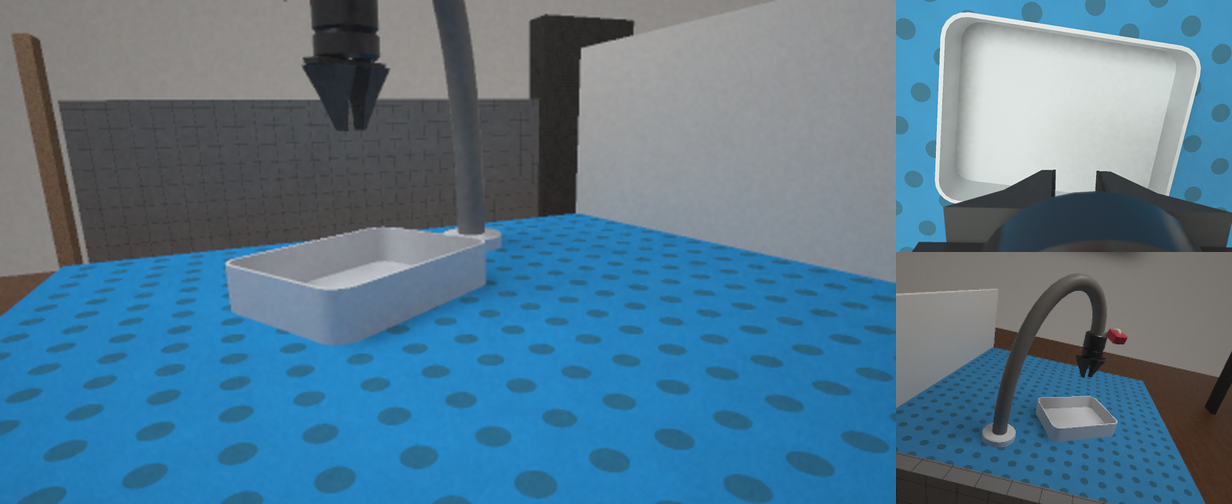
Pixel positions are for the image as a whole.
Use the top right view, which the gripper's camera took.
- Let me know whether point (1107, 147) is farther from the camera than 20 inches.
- no
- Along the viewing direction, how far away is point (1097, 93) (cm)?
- about 31.0 centimetres
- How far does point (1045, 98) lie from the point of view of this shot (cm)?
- about 30.9 centimetres
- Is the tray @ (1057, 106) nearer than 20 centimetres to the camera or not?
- no
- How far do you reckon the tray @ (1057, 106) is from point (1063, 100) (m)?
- about 0.010 metres
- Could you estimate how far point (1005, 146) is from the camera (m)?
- about 0.321 metres
